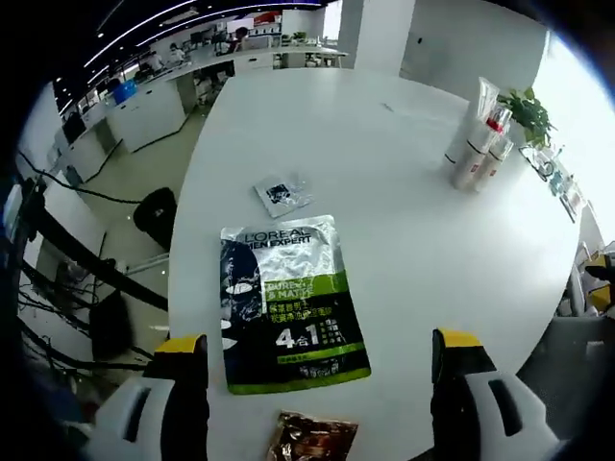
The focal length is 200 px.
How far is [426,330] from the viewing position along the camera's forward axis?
15.5cm

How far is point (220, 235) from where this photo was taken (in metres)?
0.196

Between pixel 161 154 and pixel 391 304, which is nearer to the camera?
pixel 391 304

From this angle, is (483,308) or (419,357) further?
(483,308)

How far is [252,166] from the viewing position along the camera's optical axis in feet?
0.838

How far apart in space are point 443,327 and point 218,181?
12.35 inches

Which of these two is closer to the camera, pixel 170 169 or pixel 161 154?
pixel 170 169

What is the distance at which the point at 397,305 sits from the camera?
0.550 ft

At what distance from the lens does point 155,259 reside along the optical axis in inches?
36.92

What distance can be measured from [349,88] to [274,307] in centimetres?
63.5

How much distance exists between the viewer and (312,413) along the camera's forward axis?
0.385 feet

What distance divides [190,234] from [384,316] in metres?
0.215

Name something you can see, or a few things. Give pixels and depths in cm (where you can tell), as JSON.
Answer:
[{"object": "white round table", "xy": [404, 250], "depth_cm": 19.9}, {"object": "small clear sachet", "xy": [283, 194]}, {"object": "brown packet", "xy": [312, 437]}, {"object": "potted plant", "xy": [528, 110]}]

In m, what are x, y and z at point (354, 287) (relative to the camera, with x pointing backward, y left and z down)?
(-0.176, -0.033, 0.040)

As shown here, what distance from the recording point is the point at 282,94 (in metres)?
0.427

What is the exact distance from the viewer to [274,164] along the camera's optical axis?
0.259 m

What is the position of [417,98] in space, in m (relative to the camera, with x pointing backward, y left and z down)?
(-0.538, -0.370, -0.530)

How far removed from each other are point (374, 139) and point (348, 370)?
339 mm
